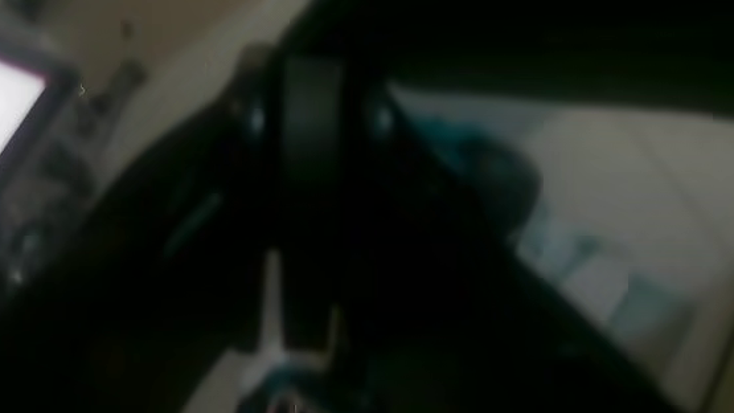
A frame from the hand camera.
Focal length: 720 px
Depth of the spot at pixel (612, 237) from the viewer (mm)? A rough figure will do. Just the number.
375
Need depth of the spot at pixel (651, 245) from the camera. I need it in mm. A rough figure will do. Just the number.
364
Range to the spot at pixel (657, 245) (mm)? A rough figure will do. Just the number.
361
How far apart, point to point, are the spot at pixel (677, 217) and the spot at pixel (653, 260) (mm)? A rough figure will do. Just the number.
23
Distance of the spot at pixel (500, 187) from camera < 190 millimeters?
No
How much distance separates the camera from the spot at pixel (39, 130) (mm)? A rough figure will do. Just the number.
396
